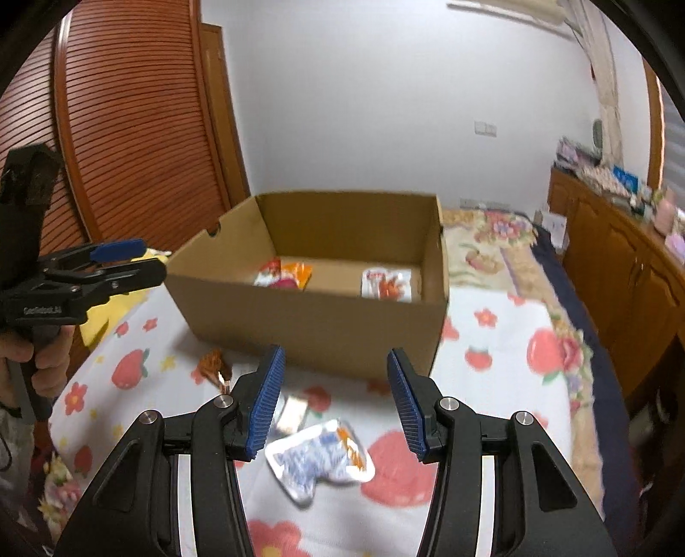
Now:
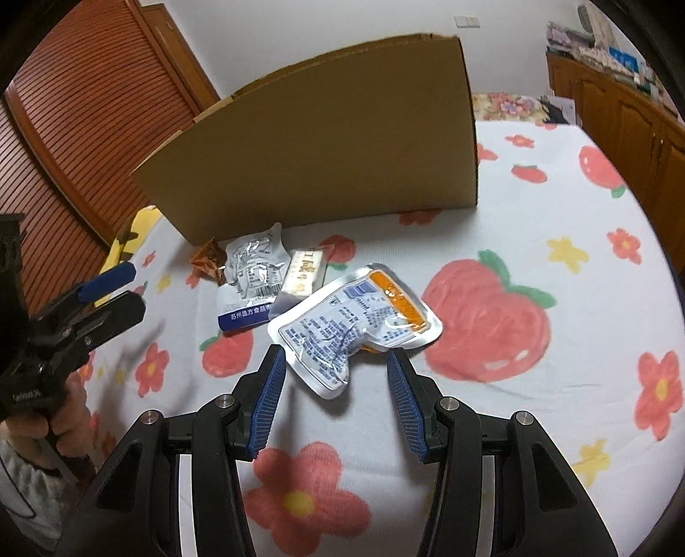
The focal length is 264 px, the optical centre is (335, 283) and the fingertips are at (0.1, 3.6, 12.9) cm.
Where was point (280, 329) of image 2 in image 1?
[274, 455]
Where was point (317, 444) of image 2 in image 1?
[287, 522]
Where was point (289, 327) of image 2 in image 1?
[280, 454]
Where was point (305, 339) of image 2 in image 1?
[289, 464]
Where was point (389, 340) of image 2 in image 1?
[341, 475]
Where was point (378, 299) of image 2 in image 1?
[339, 447]
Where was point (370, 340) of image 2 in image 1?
[330, 475]
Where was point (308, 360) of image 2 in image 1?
[289, 477]
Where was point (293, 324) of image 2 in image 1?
[282, 453]
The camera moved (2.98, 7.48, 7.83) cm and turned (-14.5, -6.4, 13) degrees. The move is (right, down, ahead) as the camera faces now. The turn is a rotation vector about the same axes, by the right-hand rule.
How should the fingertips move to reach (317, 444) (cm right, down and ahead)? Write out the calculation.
Match in image 1: (287, 522)
Lens distortion: too large to triangulate
Depth by eye ≈ 11.5 cm
Right of the camera ≈ -0.9 cm
Down from the camera ≈ 8.1 cm
From the fingertips = (right, down, depth) - fingertips = (-0.9, 8.1, 11.5) - (0.1, 3.6, 12.9) = (-1.0, 4.5, -1.4) cm
Between the fingers? no
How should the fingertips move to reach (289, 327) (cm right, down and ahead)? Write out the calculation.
Match in image 1: (280, 454)
Lens distortion: large, but it has little effect on this depth
Without the rotation = (280, 454) rotated by (14.5, 6.4, -13) degrees = (342, 374)
Shift in x = 342 - 289 = 53 px
Pixels from centre = 342 - 335 = 7 px
Depth = (focal length * move right - pixels from centre * move ahead) / shift = (264 * 2.98 - 7 * 7.83) / 53 = (786.72 - 54.81) / 53 = 731.91 / 53 = 13.8 cm
Right of the camera = (x - centre x) * depth / focal length = (289 - 335) * 13.8 / 264 = -2.4 cm
Down from the camera = (y - centre y) * depth / focal length = (327 - 283) * 13.8 / 264 = 2.3 cm
From the fingertips = (right, down, depth) - fingertips = (-2.4, 2.3, 13.8) - (0.1, 3.6, 12.9) = (-2.5, -1.3, 0.9) cm
Between the fingers? maybe
